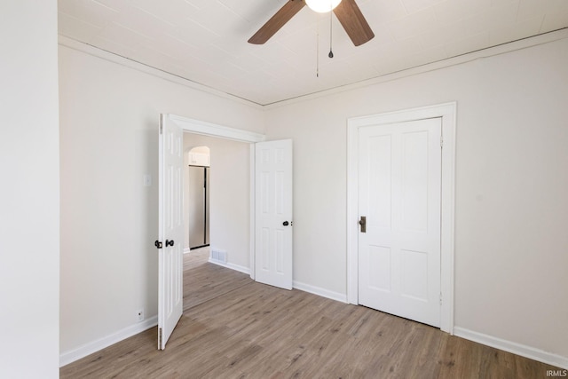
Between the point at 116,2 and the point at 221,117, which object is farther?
the point at 221,117

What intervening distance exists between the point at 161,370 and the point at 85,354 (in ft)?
2.48

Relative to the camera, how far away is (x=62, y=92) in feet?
7.02

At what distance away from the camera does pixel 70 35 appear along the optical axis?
6.98 ft

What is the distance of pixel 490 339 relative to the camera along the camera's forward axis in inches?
93.3

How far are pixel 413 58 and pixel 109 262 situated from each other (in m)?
3.50

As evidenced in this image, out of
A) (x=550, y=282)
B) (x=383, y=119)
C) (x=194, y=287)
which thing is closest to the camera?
(x=550, y=282)

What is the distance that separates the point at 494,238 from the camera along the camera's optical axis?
7.73ft

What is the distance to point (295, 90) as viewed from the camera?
133 inches

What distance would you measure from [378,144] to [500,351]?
2244 mm

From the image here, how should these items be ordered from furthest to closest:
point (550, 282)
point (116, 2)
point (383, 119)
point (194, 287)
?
point (194, 287) → point (383, 119) → point (550, 282) → point (116, 2)

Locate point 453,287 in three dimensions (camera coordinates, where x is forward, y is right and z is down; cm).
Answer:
(254, 167, 96)

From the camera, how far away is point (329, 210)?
3.40m

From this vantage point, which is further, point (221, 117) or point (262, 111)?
point (262, 111)

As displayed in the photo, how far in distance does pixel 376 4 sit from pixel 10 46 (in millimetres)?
2134

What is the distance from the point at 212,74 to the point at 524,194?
3.23m

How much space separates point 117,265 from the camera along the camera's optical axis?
2.47 metres

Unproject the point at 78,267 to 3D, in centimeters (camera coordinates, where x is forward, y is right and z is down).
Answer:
(224, -178, 68)

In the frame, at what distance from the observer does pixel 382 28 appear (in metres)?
2.03

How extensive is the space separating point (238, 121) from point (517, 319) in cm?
372

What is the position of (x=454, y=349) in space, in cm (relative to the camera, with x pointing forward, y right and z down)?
(233, 154, 144)

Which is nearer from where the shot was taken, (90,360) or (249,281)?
(90,360)

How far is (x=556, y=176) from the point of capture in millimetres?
2115
